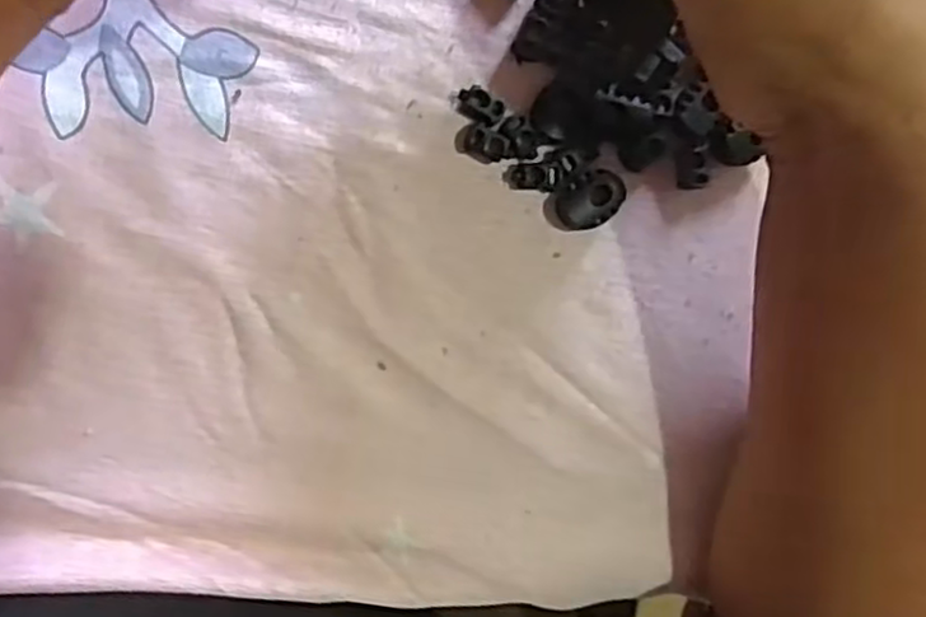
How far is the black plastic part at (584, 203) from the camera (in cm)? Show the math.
Endpoints: (551, 198), (626, 198)
Real size ≈ 2.5 cm
Apparent size = 626 − 551 = 75 px
Focal length ≈ 860 px
Depth = focal length × real size / apparent size = 860 × 2.5 / 75 = 28.7 cm
